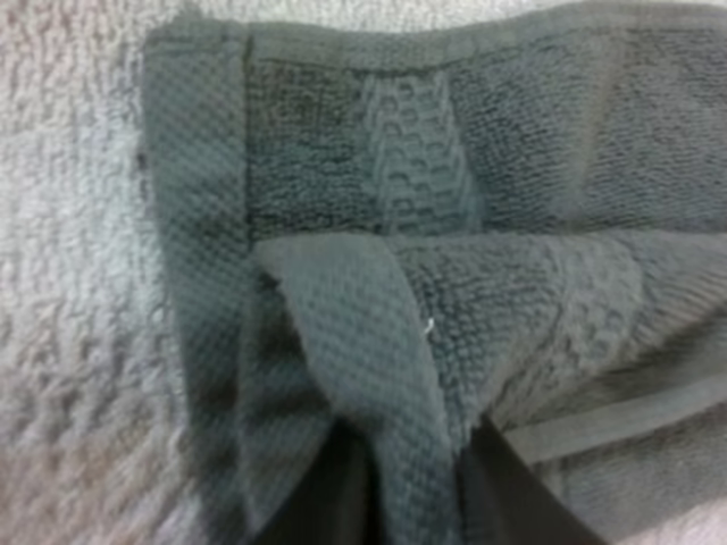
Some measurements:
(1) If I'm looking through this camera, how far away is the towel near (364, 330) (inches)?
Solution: roughly 3.4 inches
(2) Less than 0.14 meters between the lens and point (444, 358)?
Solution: yes
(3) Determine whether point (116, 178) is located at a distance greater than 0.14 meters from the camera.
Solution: no
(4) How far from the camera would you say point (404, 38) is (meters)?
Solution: roughly 0.120 meters
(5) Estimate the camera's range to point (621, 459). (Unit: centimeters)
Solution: roughly 13.2 centimeters
